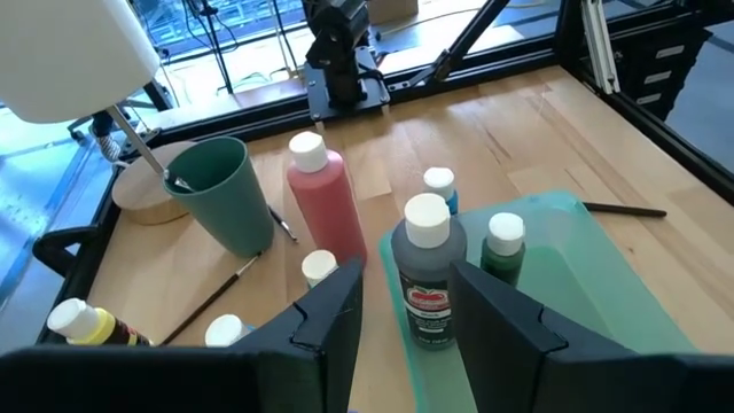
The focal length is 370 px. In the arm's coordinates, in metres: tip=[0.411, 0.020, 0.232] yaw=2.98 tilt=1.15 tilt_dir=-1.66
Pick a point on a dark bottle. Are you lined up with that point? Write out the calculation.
Dark bottle: pixel (430, 270)
Going straight down, the gripper lands: below the picture
Gap right in the picture ≈ 0.010 m
Gap up in the picture ≈ 0.076 m
Picture right, in the arm's axes = (cos(yaw), sin(yaw)) = (cos(2.98), sin(2.98)) = (-0.987, 0.161)
Picture up, in the arm's axes = (-sin(yaw), cos(yaw)) = (-0.161, -0.987)
Move = gap right × picture right + gap up × picture up = 0.010 × (-0.987, 0.161) + 0.076 × (-0.161, -0.987) = (-0.022, -0.073) m
New position = tip + move = (0.411, 0.020) + (-0.022, -0.073) = (0.389, -0.053) m
Distance to move = √((-0.022)² + (-0.073)²) = 0.076 m
Lined up (within 0.02 m)? 0.076 ≥ 0.02, so no
